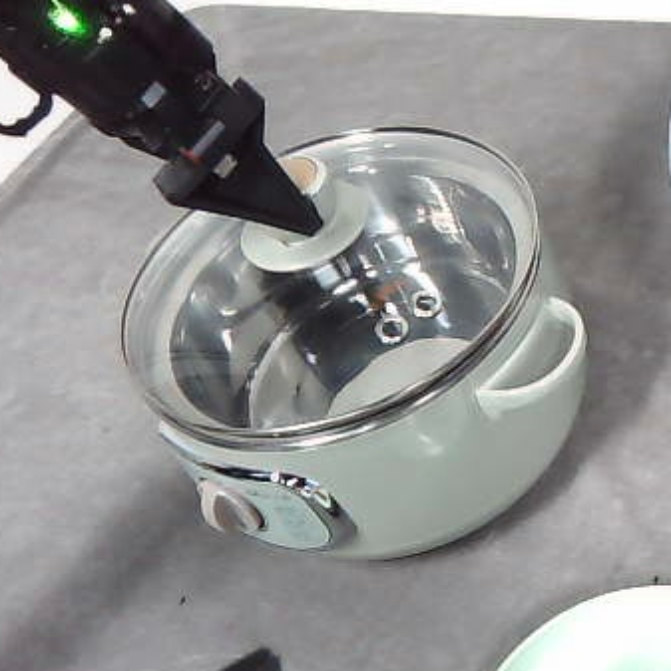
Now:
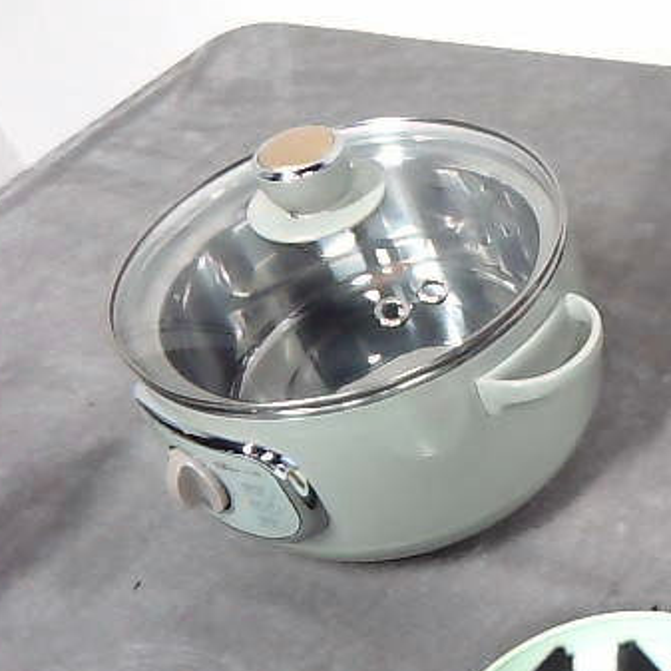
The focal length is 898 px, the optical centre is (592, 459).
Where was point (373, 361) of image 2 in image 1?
[368, 359]
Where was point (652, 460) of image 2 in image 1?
[640, 437]
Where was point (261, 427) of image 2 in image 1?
[285, 457]
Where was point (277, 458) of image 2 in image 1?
[302, 482]
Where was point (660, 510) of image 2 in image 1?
[652, 485]
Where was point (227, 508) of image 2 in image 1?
[261, 527]
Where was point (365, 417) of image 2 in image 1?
[378, 438]
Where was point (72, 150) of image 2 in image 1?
[38, 164]
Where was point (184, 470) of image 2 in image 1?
[217, 499]
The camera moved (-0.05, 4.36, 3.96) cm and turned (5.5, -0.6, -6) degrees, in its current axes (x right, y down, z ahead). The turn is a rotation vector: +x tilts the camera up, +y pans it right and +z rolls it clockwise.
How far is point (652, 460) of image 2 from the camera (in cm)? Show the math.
Match in image 1: (640, 437)
Lens distortion: small
Without the rotation = (640, 437) rotated by (-5.5, 0.6, 6) degrees = (647, 529)
Disparity in y = 529 - 460 = 69 px
Pixels from centre = 529 - 459 = 70 px
Depth = (focal length * move down - pixels from centre * move ahead) / disparity = (898 * 4.36 - 70 * 3.96) / 69 = (3915.28 - 277.2) / 69 = 3638.08 / 69 = 52.7 cm
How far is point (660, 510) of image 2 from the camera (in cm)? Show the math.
Match in image 1: (652, 485)
Lens distortion: small
Without the rotation = (652, 485) rotated by (-5.5, 0.6, 6) degrees = (654, 578)
Disparity in y = 578 - 510 = 68 px
Pixels from centre = 578 - 459 = 119 px
Depth = (focal length * move down - pixels from centre * move ahead) / disparity = (898 * 4.36 - 119 * 3.96) / 68 = (3915.28 - 471.24) / 68 = 3444.04 / 68 = 50.6 cm
